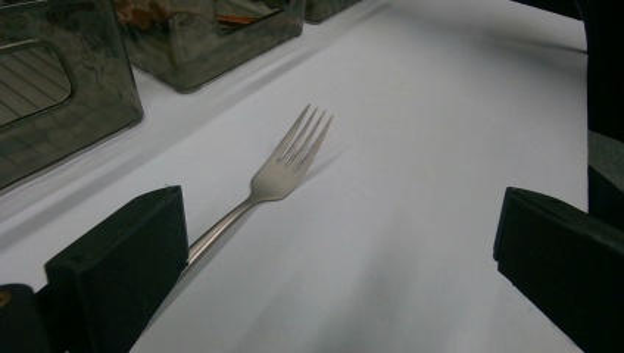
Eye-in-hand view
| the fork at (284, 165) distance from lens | 193 millimetres |
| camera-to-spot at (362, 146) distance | 216 millimetres |
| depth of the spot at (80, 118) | 169 millimetres |
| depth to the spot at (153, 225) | 70 millimetres |
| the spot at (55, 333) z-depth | 53 millimetres |
